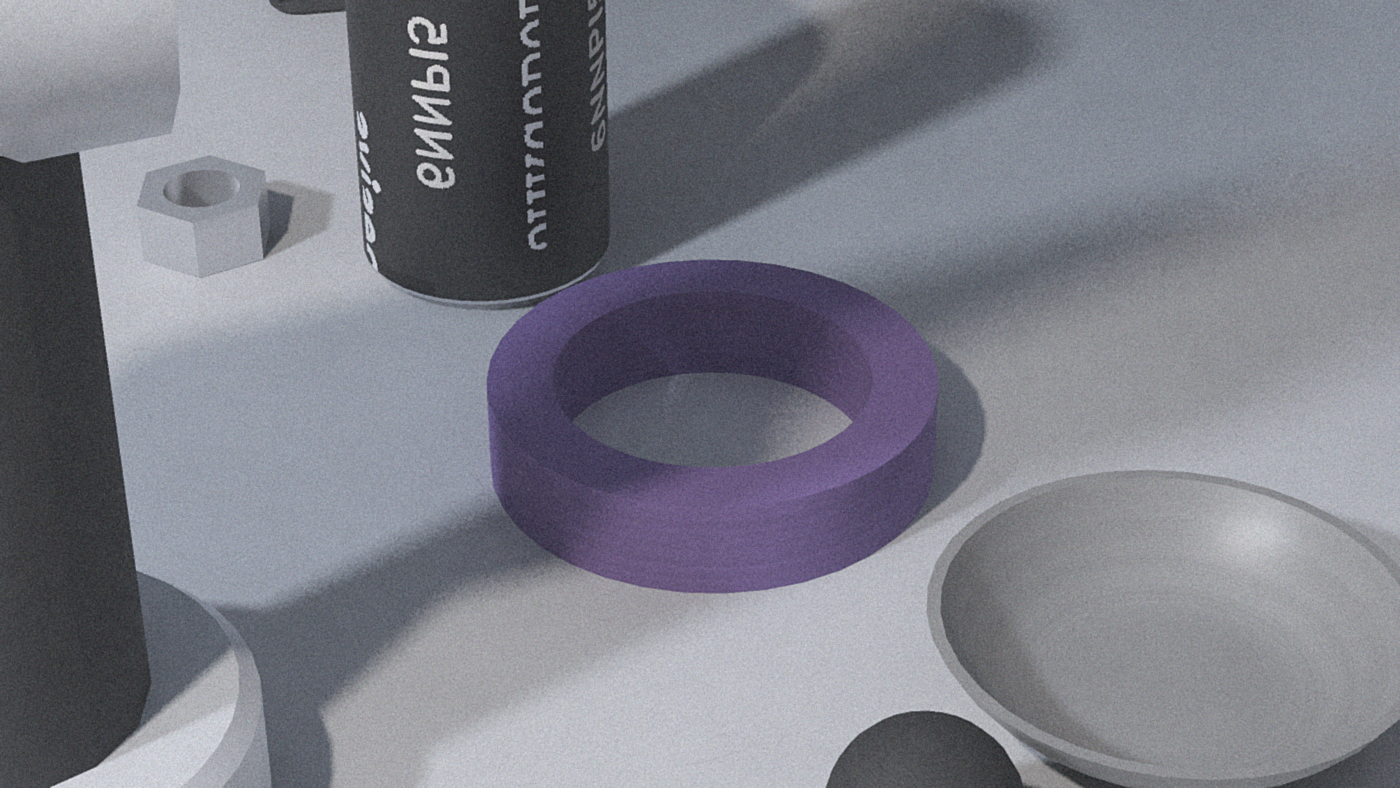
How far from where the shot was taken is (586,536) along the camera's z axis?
0.657 metres

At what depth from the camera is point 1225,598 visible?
2.115ft

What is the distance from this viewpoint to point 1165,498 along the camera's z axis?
2.142ft

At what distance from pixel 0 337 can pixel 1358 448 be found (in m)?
0.349

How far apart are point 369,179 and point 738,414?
11.7 centimetres

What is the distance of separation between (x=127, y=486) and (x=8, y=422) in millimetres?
187

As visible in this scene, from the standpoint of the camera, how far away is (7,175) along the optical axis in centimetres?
48.2

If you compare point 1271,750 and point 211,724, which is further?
point 1271,750

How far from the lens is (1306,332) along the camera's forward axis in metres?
0.747

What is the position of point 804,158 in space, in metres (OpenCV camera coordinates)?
(0.030, -0.067, 0.824)

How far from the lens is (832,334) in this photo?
2.325ft

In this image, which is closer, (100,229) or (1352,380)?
(1352,380)

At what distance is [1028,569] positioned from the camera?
25.32 inches

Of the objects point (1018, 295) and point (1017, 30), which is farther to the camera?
point (1017, 30)

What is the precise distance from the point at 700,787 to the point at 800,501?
0.076 m

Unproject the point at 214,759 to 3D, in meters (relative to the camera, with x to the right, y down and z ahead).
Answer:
(-0.093, 0.070, 0.556)

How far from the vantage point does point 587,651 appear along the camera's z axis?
638 millimetres

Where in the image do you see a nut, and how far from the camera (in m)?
[204,216], 0.763 m
